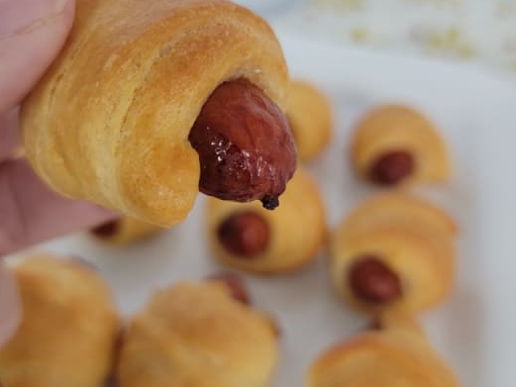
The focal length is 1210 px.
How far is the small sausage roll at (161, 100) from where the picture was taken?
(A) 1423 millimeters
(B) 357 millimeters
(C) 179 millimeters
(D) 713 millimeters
(C)
